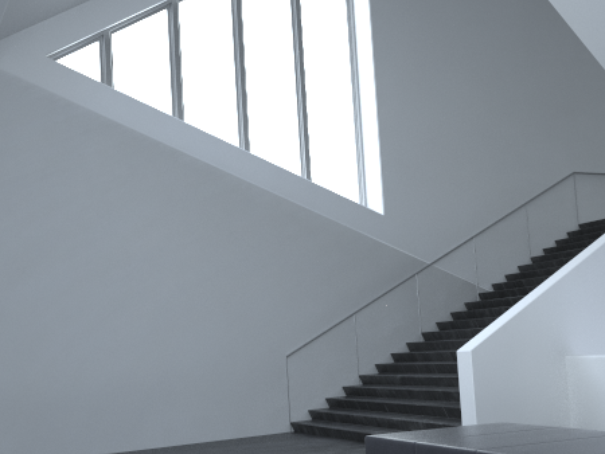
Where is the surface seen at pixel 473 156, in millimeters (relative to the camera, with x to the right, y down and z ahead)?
(3377, -1390, 23310)

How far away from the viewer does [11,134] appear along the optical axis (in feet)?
59.1

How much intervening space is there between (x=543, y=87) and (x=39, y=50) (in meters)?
11.0

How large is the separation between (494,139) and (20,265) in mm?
10148

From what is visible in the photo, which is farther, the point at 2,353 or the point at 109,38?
the point at 109,38

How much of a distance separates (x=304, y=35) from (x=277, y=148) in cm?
228

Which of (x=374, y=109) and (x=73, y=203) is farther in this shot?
(x=374, y=109)

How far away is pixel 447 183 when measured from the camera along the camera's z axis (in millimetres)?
22831

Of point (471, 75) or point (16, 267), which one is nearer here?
point (16, 267)

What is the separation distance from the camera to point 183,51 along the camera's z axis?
2056 cm

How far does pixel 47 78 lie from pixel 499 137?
9.50m

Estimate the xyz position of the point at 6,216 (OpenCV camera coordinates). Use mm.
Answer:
(-4359, -153, 17818)

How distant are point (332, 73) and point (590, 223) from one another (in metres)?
6.40

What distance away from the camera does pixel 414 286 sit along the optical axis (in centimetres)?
2208

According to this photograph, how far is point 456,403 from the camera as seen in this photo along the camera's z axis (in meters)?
16.4

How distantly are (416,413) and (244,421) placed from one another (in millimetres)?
3712

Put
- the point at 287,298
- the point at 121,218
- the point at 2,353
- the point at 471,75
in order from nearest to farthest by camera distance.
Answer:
the point at 2,353
the point at 121,218
the point at 287,298
the point at 471,75

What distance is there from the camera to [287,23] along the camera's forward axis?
21.9 m

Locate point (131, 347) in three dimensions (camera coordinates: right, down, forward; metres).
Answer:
(-2.65, 1.86, 18.72)

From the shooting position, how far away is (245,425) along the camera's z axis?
19712 mm

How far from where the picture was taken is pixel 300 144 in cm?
2167

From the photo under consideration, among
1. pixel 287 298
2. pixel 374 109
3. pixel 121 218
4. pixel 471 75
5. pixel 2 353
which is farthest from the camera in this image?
pixel 471 75

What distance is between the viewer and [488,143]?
928 inches
